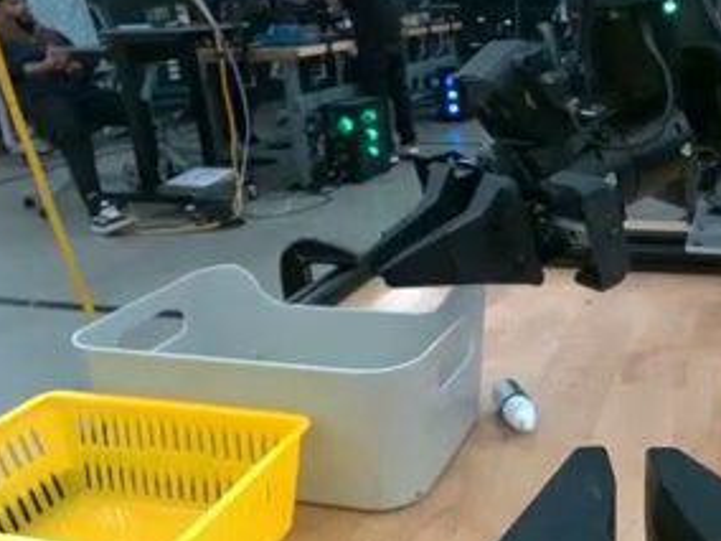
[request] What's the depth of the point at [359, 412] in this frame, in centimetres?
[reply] About 38.5 centimetres
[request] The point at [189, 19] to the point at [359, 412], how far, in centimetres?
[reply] About 399.6 centimetres
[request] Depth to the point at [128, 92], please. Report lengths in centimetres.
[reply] About 404.2 centimetres
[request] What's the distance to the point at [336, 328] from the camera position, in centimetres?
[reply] About 52.4 centimetres
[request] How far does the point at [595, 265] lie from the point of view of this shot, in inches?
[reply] About 14.8 inches
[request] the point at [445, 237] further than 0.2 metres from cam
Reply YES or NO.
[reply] YES
